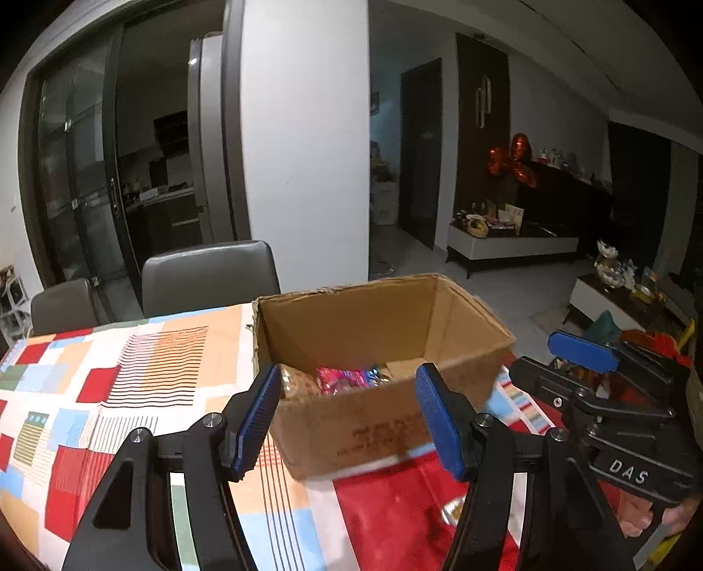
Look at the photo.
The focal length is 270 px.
1. Compared with the open cardboard box at pixel (x=374, y=422), is the table at pixel (x=131, y=395) closer to the camera?
no
2. closest to cam between the spot at pixel (x=165, y=117) and the spot at pixel (x=440, y=291)?
The closer one is the spot at pixel (x=440, y=291).
3. I'd like to know the distance between the spot at pixel (x=165, y=117) and the table at pixel (x=131, y=395).
Close to 346.2 centimeters.
4. Which lies at the greater depth: the spot at pixel (x=249, y=484) or the spot at pixel (x=542, y=297)?
The farther one is the spot at pixel (x=542, y=297).
5. When you look at this photo, can you tell me which of the two, the spot at pixel (x=279, y=515) or the spot at pixel (x=287, y=128), is positioned farther away from the camera that took it?
Farther: the spot at pixel (x=287, y=128)
6. What's the distance from my viewpoint to the spot at pixel (x=513, y=176)?
Its depth is about 199.1 centimeters.
